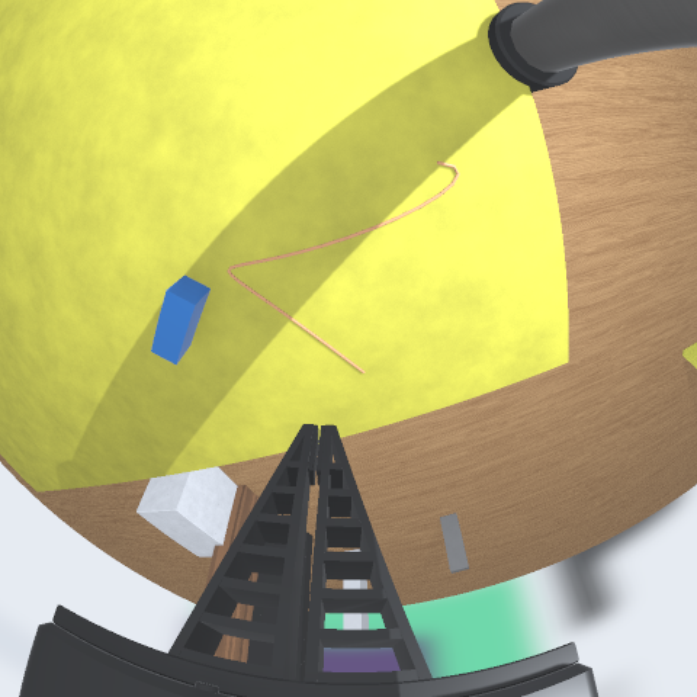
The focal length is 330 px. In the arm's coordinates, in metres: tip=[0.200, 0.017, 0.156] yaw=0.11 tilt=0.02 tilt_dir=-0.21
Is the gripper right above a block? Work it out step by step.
Block: pixel (179, 318)
Spot straight below the gripper: (338, 260)
Error right in the picture ≈ -0.152 m
Error up in the picture ≈ -0.044 m
Picture right, in the arm's axes = (cos(yaw), sin(yaw)) = (cos(0.11), sin(0.11)) = (0.994, 0.110)
Picture up, in the arm's axes = (-sin(yaw), cos(yaw)) = (-0.110, 0.994)
Move = error right × picture right + error up × picture up = -0.152 × (0.994, 0.110) + (-0.044) × (-0.110, 0.994) = (-0.146, -0.060) m
New position = tip + move = (0.200, 0.017) + (-0.146, -0.060) = (0.054, -0.043) m
Distance to move = √((-0.146)² + (-0.060)²) = 0.158 m
Lined up (within 0.02 m)? 0.158 ≥ 0.02, so no
